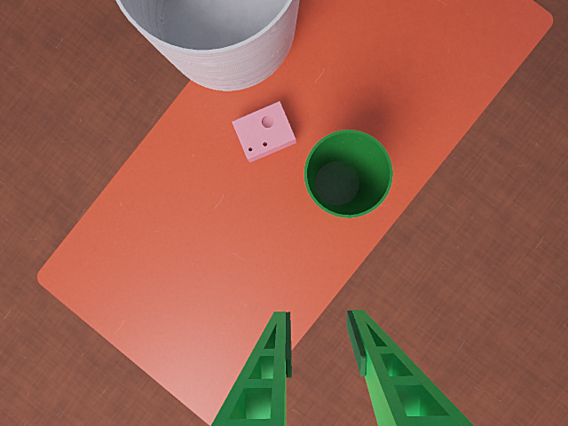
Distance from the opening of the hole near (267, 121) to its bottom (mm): 6
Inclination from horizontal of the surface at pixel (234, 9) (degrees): 0
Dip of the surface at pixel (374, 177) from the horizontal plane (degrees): 82
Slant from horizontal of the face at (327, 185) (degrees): 0
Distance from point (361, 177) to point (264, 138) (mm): 123
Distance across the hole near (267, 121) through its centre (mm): 14
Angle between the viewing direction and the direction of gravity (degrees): 2
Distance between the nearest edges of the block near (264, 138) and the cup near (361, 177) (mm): 37
